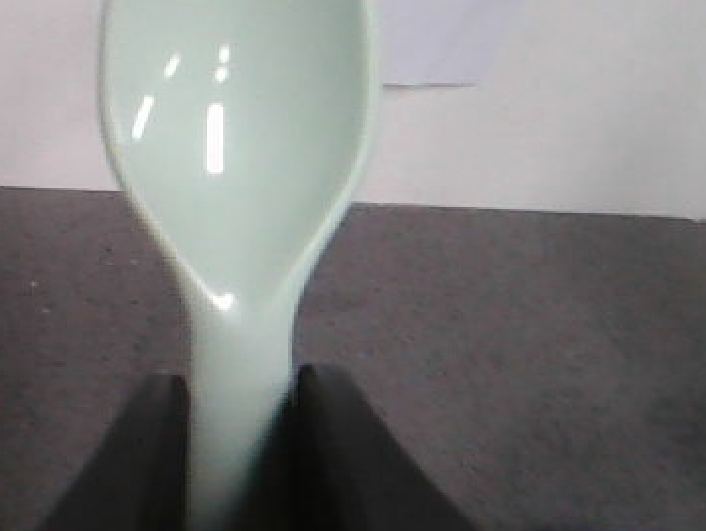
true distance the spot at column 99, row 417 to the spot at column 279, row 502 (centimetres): 39.7
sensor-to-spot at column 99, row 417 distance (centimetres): 48.6
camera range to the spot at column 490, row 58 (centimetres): 61.1
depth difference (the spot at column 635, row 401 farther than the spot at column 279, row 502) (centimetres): 52.4
